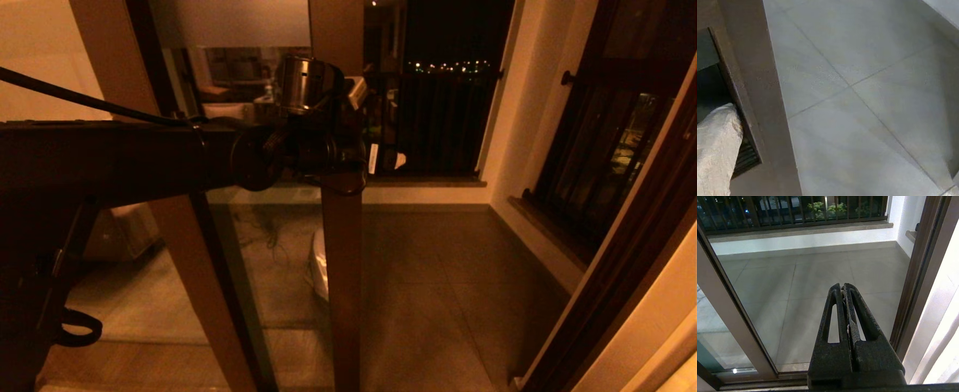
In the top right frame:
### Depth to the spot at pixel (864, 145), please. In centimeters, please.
139.9 cm

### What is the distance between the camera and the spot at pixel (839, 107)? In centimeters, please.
151.1 cm

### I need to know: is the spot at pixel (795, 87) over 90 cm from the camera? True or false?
true

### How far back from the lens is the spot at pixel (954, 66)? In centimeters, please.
165.9 cm

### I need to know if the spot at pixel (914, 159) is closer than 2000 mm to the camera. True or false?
true

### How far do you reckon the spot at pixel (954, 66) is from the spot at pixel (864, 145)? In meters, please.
0.637 m

